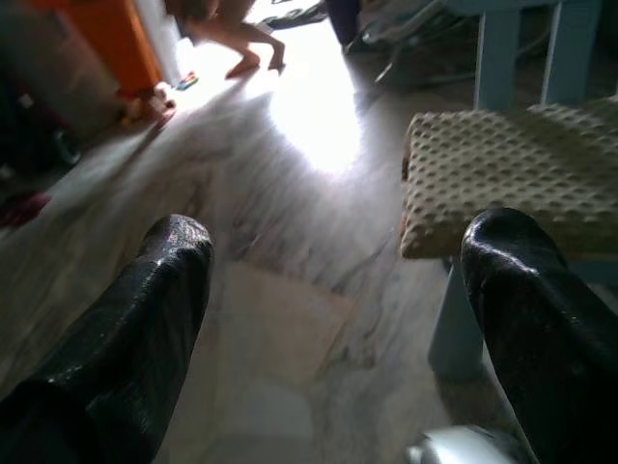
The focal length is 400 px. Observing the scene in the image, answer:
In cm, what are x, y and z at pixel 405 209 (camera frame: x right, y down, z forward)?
(11.0, -2.8, 48.1)

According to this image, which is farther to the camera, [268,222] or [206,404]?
[268,222]

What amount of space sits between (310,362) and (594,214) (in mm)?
532

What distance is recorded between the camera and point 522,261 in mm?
76

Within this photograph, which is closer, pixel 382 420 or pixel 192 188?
pixel 382 420

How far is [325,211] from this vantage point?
1.015 metres

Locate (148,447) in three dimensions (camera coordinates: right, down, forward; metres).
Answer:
(-0.029, 0.038, 0.069)

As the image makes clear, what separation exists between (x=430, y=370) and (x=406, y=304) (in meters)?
0.144

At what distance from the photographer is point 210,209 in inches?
44.28

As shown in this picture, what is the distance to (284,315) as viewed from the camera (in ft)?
2.714

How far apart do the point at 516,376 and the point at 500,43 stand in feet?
1.970

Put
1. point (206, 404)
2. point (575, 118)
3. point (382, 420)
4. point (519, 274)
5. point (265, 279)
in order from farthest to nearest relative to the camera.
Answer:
point (265, 279)
point (206, 404)
point (382, 420)
point (575, 118)
point (519, 274)

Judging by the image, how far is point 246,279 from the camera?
0.906 meters

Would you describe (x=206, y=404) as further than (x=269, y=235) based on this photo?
No

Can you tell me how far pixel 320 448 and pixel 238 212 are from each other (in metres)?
0.643

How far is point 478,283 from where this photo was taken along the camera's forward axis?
0.089 metres

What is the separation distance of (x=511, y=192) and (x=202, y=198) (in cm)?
92.1

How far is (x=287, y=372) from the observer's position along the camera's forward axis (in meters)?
0.748

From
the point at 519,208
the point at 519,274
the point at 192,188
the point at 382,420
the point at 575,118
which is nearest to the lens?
the point at 519,274

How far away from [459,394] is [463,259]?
2.079 feet

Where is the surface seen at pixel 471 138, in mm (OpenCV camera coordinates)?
(212, -126, 531)

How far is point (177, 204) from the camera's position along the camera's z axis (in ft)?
3.869

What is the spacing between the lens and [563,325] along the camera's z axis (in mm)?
62
